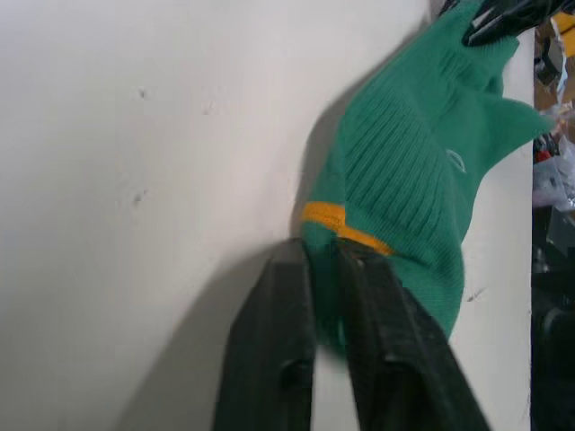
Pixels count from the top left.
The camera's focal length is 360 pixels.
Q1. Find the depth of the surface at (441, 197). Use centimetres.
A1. Around 12.2 centimetres.

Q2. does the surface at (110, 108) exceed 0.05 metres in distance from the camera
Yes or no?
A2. Yes.

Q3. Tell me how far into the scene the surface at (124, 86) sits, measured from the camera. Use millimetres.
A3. Around 88 millimetres.

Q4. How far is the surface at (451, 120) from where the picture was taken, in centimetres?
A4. Around 16.5 centimetres.

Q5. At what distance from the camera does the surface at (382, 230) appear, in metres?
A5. Around 0.112 metres.

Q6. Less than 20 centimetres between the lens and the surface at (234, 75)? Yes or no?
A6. Yes.

